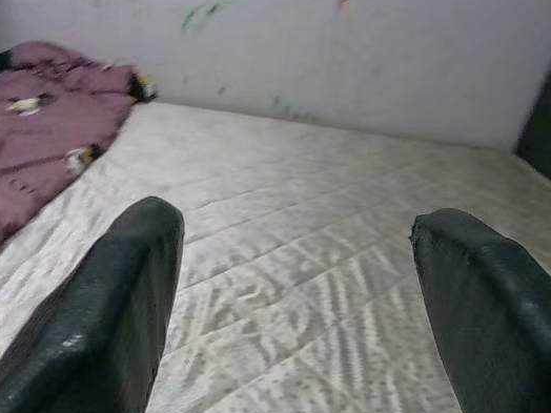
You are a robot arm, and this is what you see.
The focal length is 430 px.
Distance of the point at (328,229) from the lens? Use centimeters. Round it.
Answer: approx. 89cm
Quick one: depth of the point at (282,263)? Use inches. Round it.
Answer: approx. 30in
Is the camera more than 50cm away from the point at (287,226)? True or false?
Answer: true
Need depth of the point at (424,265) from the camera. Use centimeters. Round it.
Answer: approx. 10cm
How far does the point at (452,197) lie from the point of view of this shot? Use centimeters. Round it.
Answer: approx. 114cm
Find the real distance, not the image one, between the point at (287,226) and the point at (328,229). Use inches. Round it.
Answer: approx. 3in
